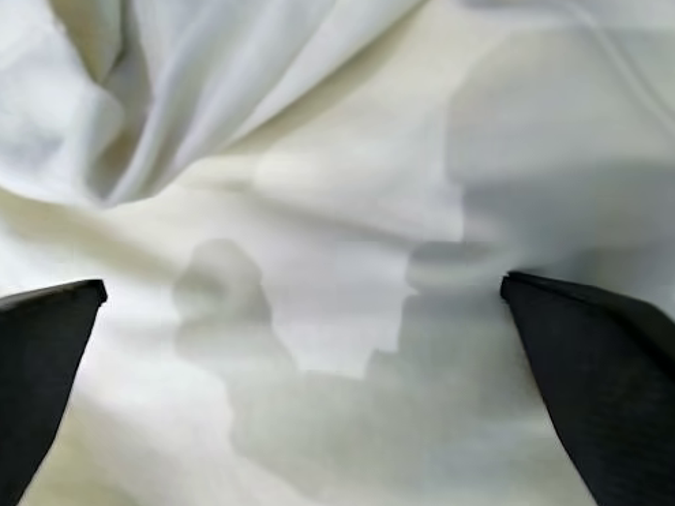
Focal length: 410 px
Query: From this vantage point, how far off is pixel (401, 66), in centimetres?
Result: 10.3
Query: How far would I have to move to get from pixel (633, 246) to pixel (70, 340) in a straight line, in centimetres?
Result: 12.2
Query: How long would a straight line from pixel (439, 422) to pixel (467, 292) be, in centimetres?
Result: 3.2
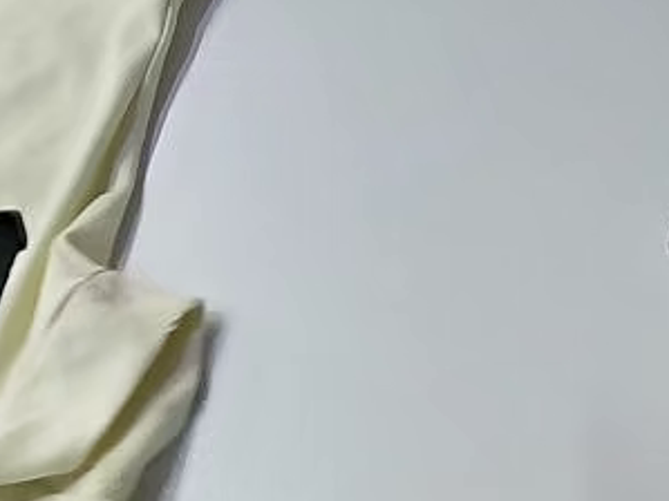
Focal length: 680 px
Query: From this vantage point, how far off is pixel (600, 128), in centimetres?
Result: 22.3
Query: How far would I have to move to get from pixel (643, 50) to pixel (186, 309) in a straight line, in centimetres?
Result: 18.4
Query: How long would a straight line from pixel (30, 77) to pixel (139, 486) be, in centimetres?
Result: 18.2
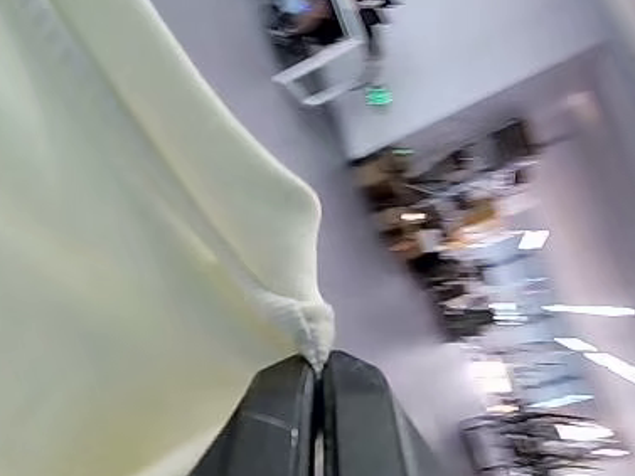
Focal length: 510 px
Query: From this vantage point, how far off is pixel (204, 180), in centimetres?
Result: 10.2
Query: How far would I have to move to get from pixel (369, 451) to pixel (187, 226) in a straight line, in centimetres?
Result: 6.2
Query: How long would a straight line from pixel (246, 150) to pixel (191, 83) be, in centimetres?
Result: 1.7
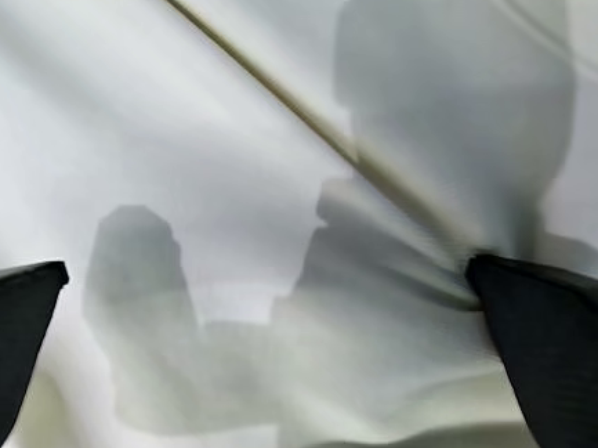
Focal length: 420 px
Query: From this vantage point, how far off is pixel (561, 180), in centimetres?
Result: 8.8
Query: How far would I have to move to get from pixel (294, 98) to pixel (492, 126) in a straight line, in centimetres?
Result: 4.3
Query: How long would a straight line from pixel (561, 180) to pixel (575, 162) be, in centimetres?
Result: 0.4
